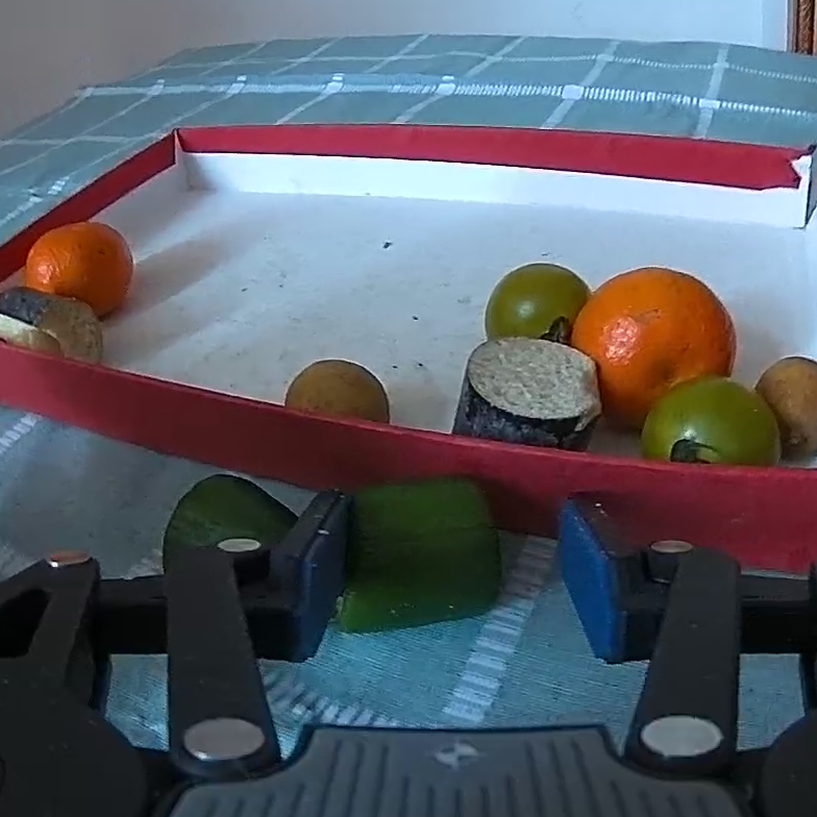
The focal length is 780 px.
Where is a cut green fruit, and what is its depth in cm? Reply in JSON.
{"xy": [423, 558], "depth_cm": 15.3}
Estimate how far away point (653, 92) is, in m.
0.480
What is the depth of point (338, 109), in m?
0.503
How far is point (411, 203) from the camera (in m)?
0.346
